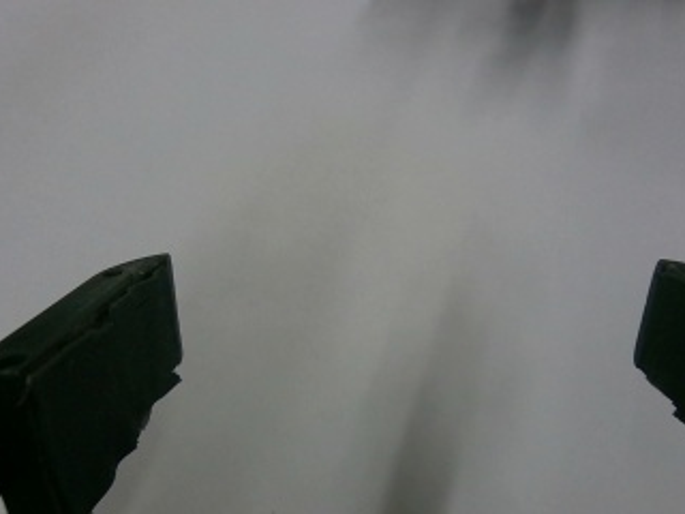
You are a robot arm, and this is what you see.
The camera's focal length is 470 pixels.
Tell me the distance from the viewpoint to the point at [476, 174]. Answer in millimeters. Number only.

216

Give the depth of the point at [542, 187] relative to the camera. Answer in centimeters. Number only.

21.2

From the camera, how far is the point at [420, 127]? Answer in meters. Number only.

0.229

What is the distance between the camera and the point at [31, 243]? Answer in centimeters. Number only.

20.1

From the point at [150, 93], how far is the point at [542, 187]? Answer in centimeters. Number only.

20.1

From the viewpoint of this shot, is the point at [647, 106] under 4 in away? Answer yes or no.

no

